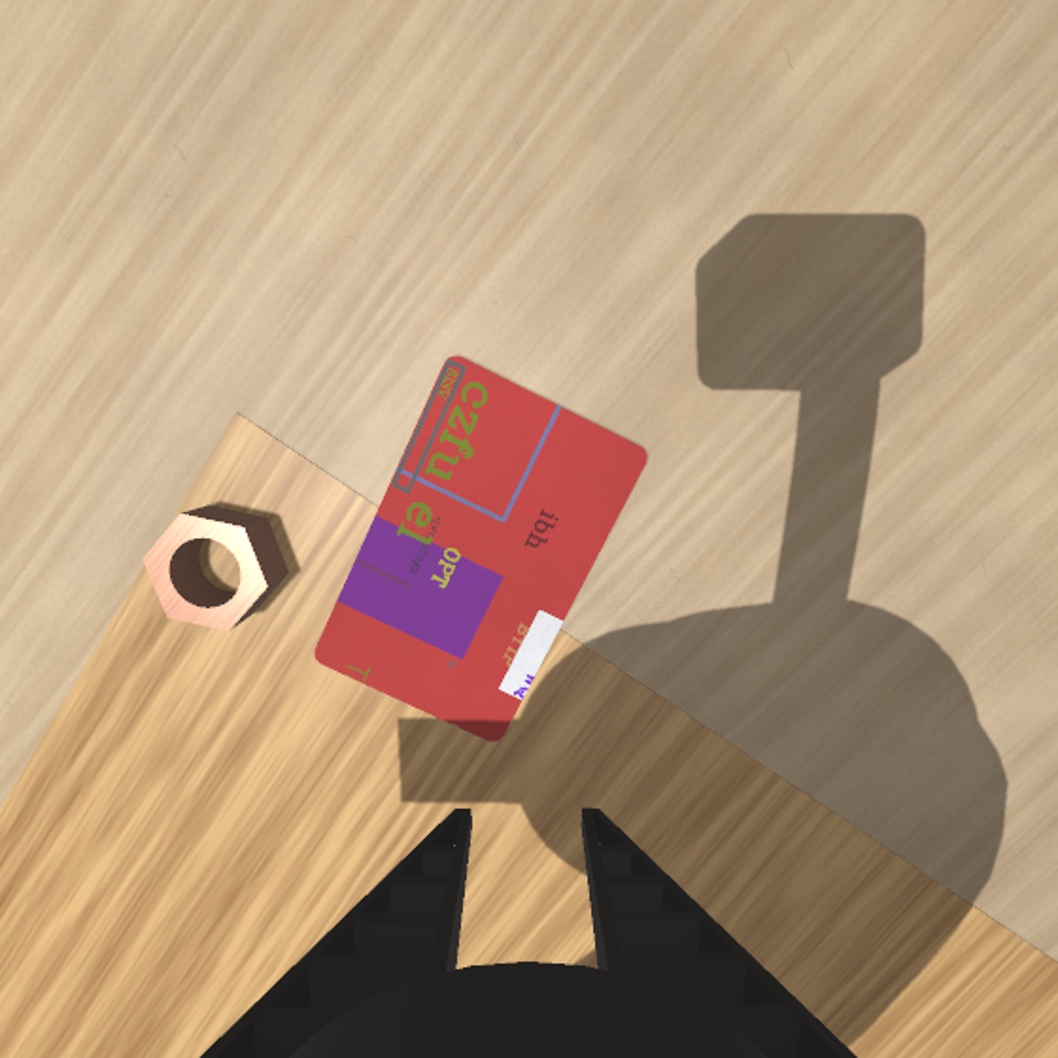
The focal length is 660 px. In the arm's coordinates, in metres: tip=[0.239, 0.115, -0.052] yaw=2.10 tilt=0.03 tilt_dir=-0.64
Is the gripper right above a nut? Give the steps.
Nut: pixel (189, 579)
Going straight down, the gripper lands at: (528, 761)
Gap right in the picture ≈ -0.083 m
Gap up in the picture ≈ 0.052 m
Picture right, in the arm's axes = (cos(yaw), sin(yaw)) = (cos(2.10), sin(2.10)) = (-0.505, 0.863)
Picture up, in the arm's axes = (-sin(yaw), cos(yaw)) = (-0.863, -0.505)
Move = gap right × picture right + gap up × picture up = -0.083 × (-0.505, 0.863) + 0.052 × (-0.863, -0.505) = (-0.003, -0.098) m
Goal = tip + move = (0.239, 0.115) + (-0.003, -0.098) = (0.236, 0.017) m
Distance to move = √((-0.003)² + (-0.098)²) = 0.098 m
Lined up (within 0.02 m)? 0.098 ≥ 0.02, so no
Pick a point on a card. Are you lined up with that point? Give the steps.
Card: pixel (478, 548)
Going straight down, the gripper lands at: (528, 761)
Gap right in the picture ≈ -0.012 m
Gap up in the picture ≈ 0.058 m
Picture right, in the arm's axes = (cos(yaw), sin(yaw)) = (cos(2.10), sin(2.10)) = (-0.505, 0.863)
Picture up, in the arm's axes = (-sin(yaw), cos(yaw)) = (-0.863, -0.505)
Move = gap right × picture right + gap up × picture up = -0.012 × (-0.505, 0.863) + 0.058 × (-0.863, -0.505) = (-0.044, -0.040) m
Goal = tip + move = (0.239, 0.115) + (-0.044, -0.040) = (0.195, 0.075) m
Distance to move = √((-0.044)² + (-0.040)²) = 0.059 m
Lined up (within 0.02 m)? 0.059 ≥ 0.02, so no
